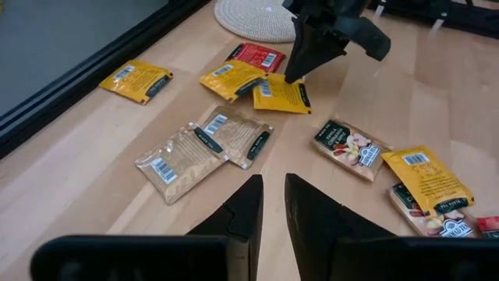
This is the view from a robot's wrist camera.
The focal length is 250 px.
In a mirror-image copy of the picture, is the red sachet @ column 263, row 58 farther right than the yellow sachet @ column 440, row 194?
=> yes
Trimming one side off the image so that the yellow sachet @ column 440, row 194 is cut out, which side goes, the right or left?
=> right
